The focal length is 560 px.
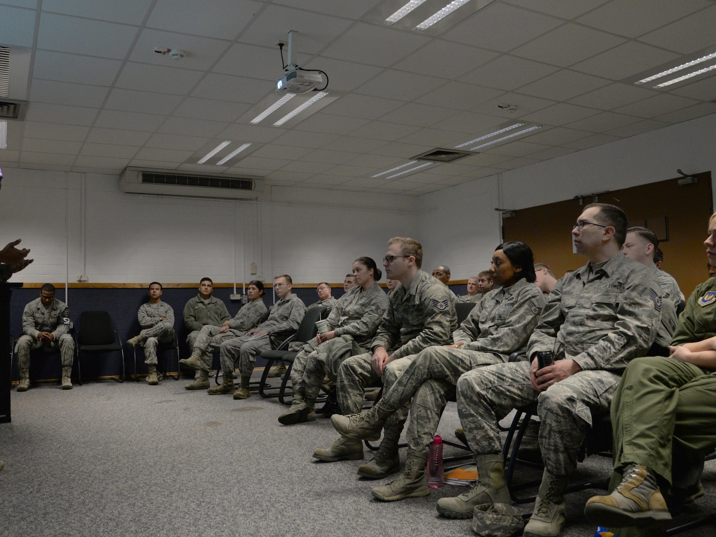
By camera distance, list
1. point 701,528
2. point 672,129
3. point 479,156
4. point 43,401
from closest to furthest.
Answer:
point 701,528, point 43,401, point 672,129, point 479,156

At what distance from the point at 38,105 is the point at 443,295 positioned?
4.52m

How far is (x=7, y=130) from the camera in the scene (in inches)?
236

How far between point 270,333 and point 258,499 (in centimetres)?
337

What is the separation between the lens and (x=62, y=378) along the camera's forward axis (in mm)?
6684

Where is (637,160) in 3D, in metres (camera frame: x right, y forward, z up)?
(3.35, 6.91, 1.30)

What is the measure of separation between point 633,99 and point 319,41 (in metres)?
3.31

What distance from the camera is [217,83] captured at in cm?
503

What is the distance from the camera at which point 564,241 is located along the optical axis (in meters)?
7.69

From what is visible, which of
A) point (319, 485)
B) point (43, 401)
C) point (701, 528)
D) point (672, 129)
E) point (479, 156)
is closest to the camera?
point (701, 528)

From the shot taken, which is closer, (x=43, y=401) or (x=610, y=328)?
(x=610, y=328)

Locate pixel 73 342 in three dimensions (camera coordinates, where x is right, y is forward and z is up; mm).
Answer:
(-3462, 6701, -907)

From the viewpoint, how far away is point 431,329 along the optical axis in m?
3.09

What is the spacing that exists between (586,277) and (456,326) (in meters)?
1.47

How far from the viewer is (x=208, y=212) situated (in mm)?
8816

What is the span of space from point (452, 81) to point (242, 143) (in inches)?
113

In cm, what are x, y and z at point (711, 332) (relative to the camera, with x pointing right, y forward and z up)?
(126, 206, -23)

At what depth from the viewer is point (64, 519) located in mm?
2223

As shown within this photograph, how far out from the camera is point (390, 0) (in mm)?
3784

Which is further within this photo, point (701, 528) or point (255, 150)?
point (255, 150)

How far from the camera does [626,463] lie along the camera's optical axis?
1705 mm

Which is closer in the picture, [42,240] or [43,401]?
[43,401]

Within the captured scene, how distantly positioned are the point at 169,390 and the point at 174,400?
804 millimetres
